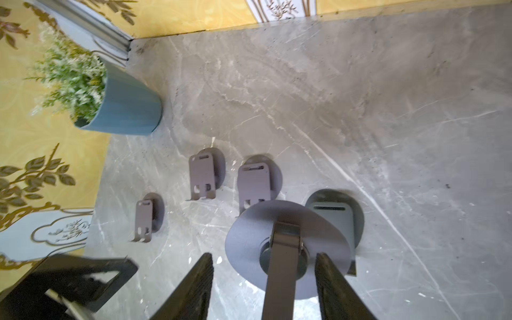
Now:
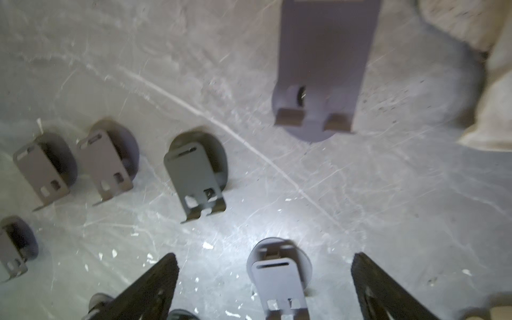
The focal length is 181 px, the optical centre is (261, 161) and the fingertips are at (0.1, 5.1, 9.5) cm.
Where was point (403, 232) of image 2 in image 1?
out of view
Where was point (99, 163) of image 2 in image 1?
[251, 186]
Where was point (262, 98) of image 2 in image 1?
[420, 189]
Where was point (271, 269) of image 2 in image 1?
out of view
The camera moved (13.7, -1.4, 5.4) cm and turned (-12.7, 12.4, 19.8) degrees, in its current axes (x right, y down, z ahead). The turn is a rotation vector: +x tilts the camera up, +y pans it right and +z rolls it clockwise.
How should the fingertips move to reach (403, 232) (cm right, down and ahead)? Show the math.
In image 1: out of view, so can't triangulate
Depth by eye ≈ 20.4 cm
Right of the camera ≈ 16.1 cm
Down from the camera ≈ 7.6 cm
From the fingertips = (right, down, depth) - fingertips = (16.1, 7.6, 20.4) - (0.1, 5.1, 9.5) = (16.0, 2.5, 10.9) cm
Between the fingers? no
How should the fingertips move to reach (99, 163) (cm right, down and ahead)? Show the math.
In image 1: (251, 186)
Lens distortion: small
Corrected for the turn = (251, 186) rotated by (12.7, -12.4, -19.8) degrees = (214, 155)
Disparity in x = 214 - 99 = 115 px
Pixels from centre = 214 - 261 = -47 px
Depth = (focal length × move right - pixels from centre × move ahead) / disparity = (181 × 13.7 - (-47) × 5.4) / 115 = (2479.7 - (-253.8)) / 115 = 2733.5 / 115 = 23.8 cm
Right of the camera ≈ -21.5 cm
Down from the camera ≈ 0.3 cm
From the fingertips = (right, down, depth) - fingertips = (-21.5, 0.3, 23.8) - (0.1, 5.1, 9.5) = (-21.6, -4.8, 14.3) cm
Between the fingers? no
